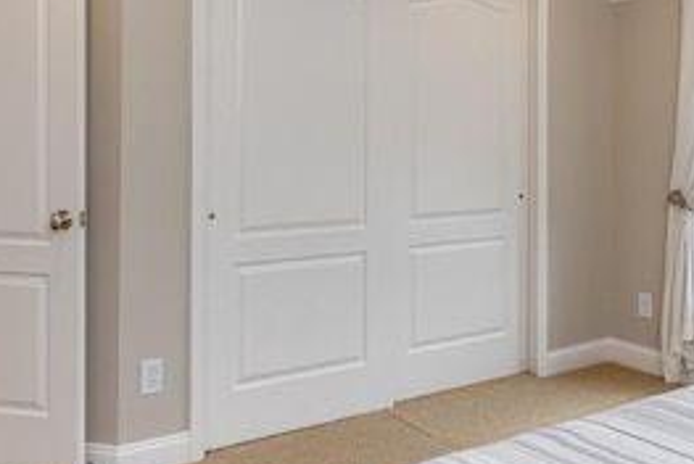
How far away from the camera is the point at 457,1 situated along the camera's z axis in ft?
11.5

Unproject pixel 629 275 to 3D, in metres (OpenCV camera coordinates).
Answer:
(1.49, 0.21, 4.01)

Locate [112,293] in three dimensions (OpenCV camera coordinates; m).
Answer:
(-0.84, 0.20, 2.78)

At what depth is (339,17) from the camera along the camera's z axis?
313 centimetres

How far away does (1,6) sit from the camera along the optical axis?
2612mm

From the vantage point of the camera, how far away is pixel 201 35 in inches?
111

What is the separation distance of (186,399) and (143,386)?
7.0 inches

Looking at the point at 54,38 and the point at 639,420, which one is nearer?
the point at 639,420

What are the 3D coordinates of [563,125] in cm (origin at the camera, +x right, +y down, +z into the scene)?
(111, -56, 382)

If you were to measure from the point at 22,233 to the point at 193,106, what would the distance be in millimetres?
743

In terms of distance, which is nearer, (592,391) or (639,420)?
(639,420)

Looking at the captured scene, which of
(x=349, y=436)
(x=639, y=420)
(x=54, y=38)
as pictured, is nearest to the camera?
(x=639, y=420)

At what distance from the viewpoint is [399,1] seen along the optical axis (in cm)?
331

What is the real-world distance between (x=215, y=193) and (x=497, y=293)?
1.60 metres

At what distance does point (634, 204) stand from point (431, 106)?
1.28 meters

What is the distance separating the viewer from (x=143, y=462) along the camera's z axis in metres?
2.87

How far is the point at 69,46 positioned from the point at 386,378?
6.40 feet

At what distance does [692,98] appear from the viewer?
3516 mm

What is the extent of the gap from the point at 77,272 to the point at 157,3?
998mm

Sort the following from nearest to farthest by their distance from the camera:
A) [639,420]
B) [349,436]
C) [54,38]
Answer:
[639,420], [54,38], [349,436]

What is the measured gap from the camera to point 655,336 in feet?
12.8

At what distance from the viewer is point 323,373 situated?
3320mm
